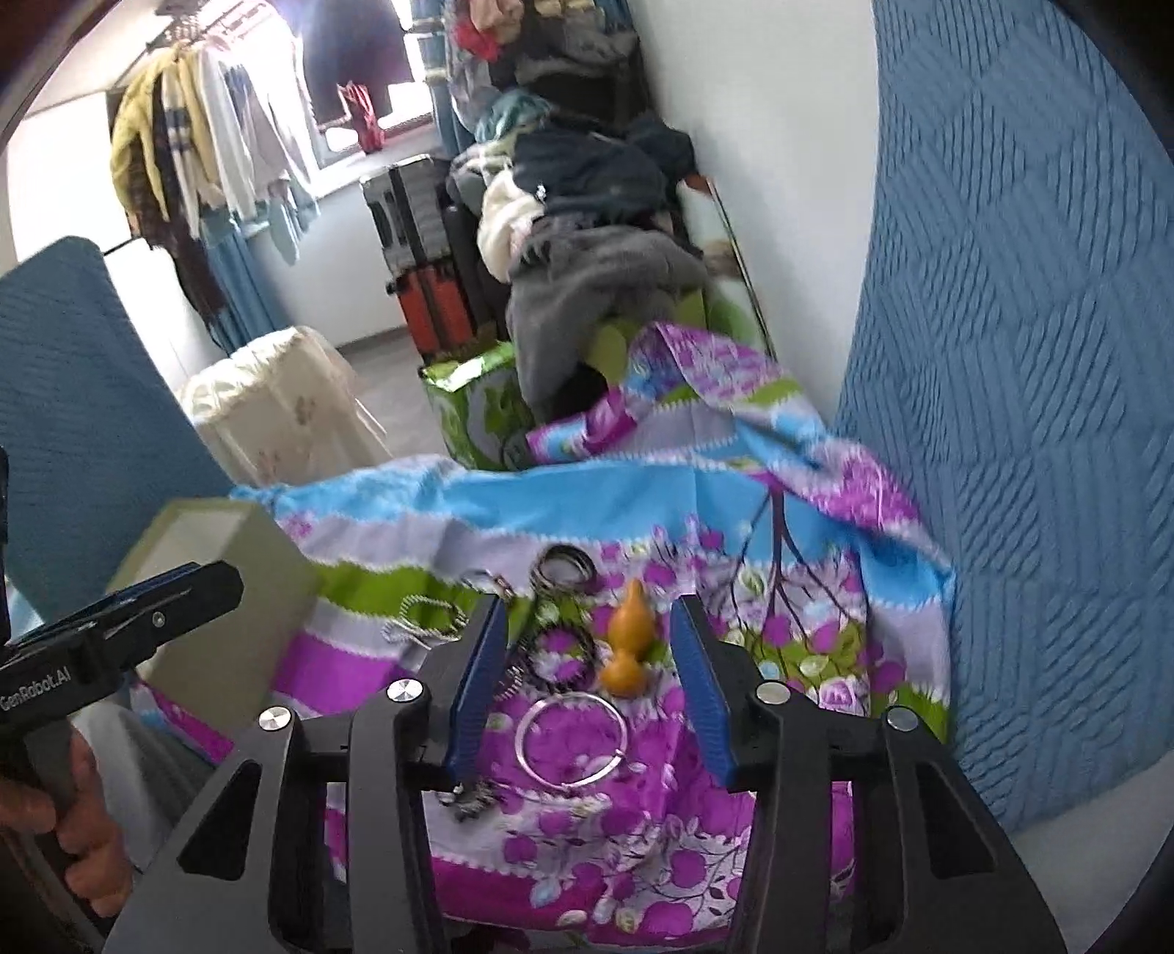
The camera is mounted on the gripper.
- Tell me the distance from the camera to the open pale green box. In millimeters, please. Number only.
= 280
- Tell me the distance from the camera to the orange gourd pendant. In millimeters, please. Number only.
= 263
- how wide would u say the orange gourd pendant is
In millimeters, please. Number only.
= 32
